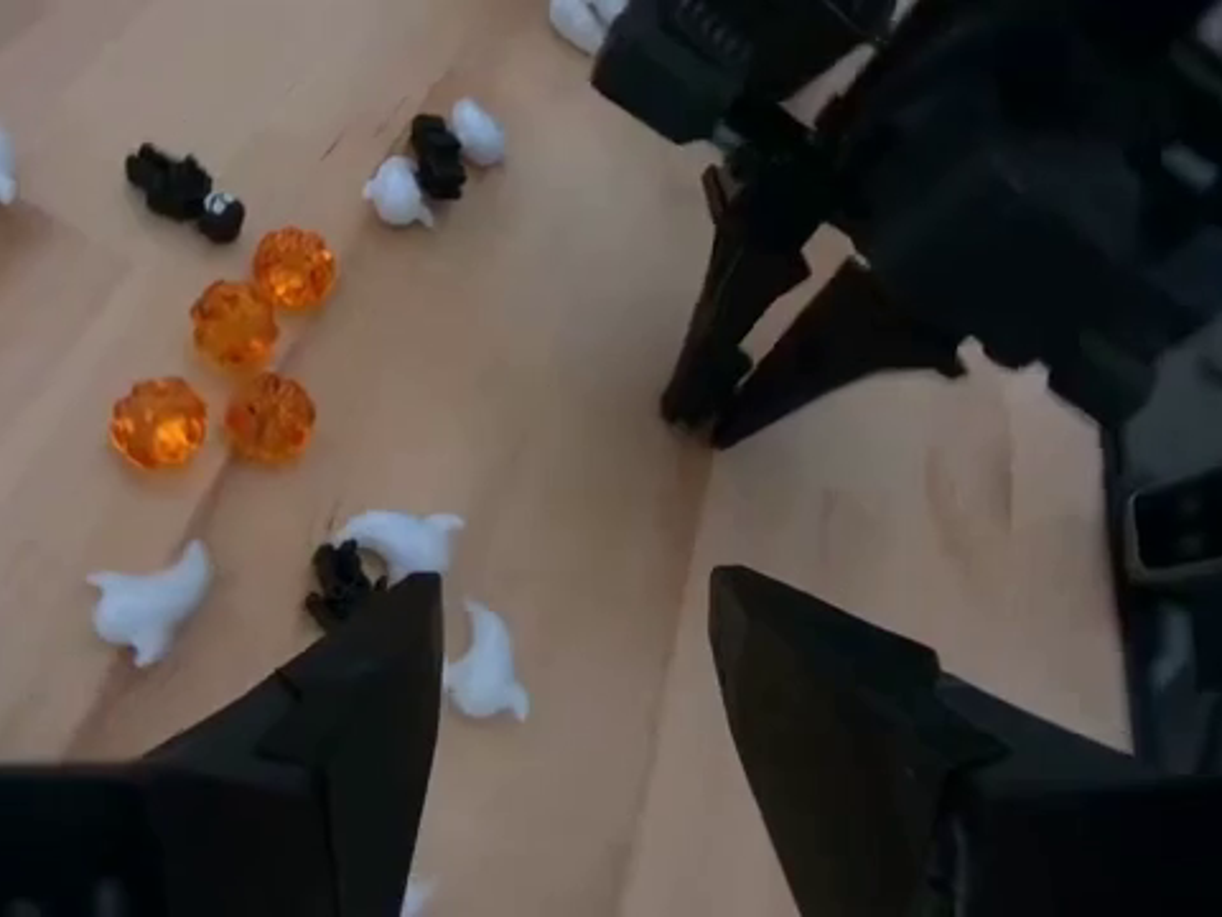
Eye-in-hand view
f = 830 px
Can I get the width of the orange trinket at (x=161, y=419), in centimetres? Tell me briefly.
=> Best guess: 2.2 centimetres.
I want to know how far the orange trinket at (x=161, y=419) is from the camera. I need it in centimetres. Answer in a sentence.
=> Its depth is about 20.3 centimetres.
How much distance separates the camera from the white ghost at (x=143, y=607), in centimetres? Tell me briefly.
=> Around 18.7 centimetres.
